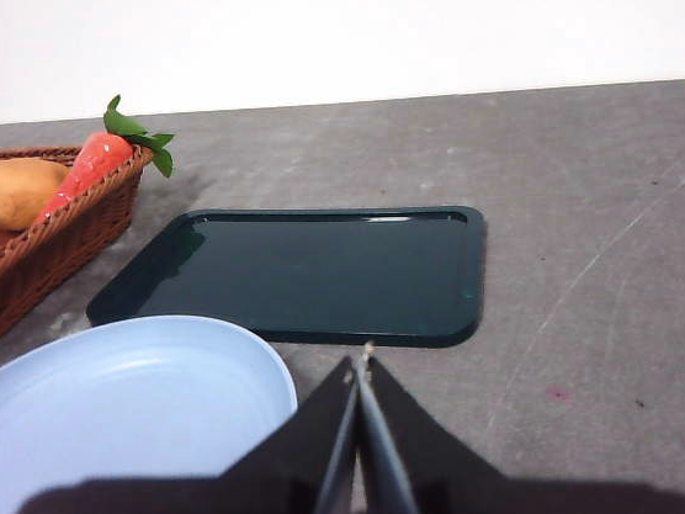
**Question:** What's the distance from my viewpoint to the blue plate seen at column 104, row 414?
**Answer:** 31.2 cm

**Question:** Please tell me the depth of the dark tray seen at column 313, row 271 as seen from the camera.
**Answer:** 39.8 cm

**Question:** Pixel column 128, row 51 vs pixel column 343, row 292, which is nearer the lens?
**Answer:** Pixel column 343, row 292

